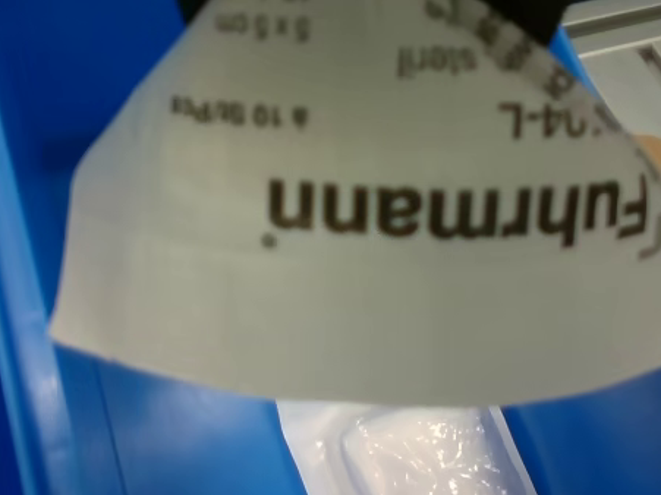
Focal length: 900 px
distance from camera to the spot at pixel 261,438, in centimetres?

30.2 centimetres

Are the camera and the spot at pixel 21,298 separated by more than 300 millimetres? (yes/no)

no

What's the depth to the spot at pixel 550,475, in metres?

0.286 metres

